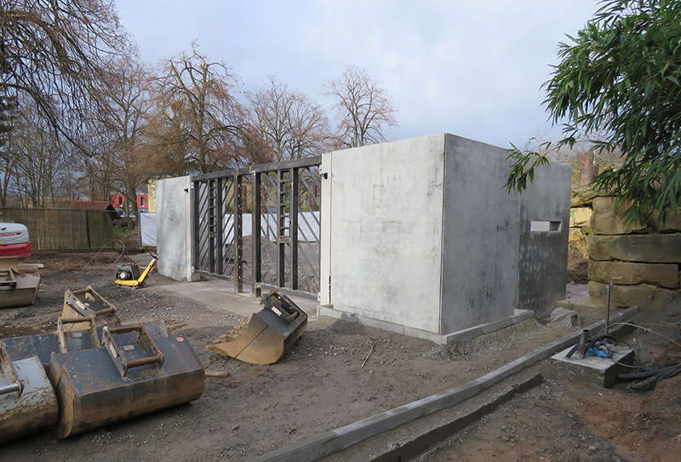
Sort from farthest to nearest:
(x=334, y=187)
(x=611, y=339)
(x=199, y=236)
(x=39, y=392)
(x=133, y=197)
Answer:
(x=133, y=197), (x=199, y=236), (x=334, y=187), (x=611, y=339), (x=39, y=392)

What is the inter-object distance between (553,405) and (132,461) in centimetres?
386

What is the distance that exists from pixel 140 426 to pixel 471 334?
14.1 feet

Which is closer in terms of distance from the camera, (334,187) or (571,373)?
(571,373)

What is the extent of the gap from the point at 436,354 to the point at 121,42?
952 cm

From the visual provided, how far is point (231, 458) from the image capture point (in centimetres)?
270

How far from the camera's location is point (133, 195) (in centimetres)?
2270

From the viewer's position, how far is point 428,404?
3.46m

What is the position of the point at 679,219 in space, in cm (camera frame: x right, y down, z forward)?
(581, -19, 675)

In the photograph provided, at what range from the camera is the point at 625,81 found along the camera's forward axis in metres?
3.50

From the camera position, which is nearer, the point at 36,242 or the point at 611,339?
the point at 611,339

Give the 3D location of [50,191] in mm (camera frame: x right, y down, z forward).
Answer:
(-17327, -2341, 23547)

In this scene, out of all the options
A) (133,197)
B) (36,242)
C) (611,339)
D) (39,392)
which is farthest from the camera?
(133,197)

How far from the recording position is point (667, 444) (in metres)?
3.25

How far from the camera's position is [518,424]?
3570 mm

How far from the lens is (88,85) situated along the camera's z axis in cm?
891

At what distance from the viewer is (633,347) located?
19.0 feet

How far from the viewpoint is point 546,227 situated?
761 centimetres

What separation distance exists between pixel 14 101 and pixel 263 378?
10.5 m

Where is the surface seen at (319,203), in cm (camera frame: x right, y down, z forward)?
(-38, -49, 711)

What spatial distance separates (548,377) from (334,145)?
22.0 metres

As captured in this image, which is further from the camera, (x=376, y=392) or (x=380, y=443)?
(x=376, y=392)

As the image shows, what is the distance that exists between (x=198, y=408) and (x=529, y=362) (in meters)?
3.74
